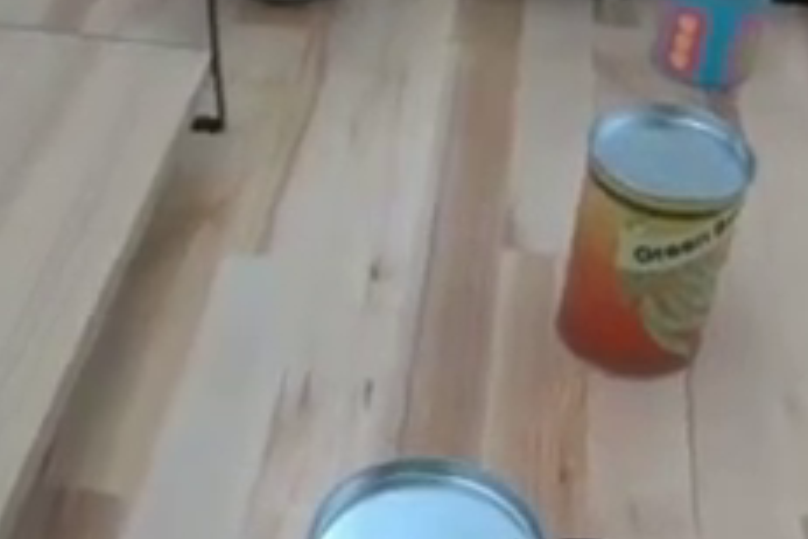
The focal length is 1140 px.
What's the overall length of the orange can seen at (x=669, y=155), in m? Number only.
0.113
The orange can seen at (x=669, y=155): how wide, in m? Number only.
0.062
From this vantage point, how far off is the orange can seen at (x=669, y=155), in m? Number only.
0.451
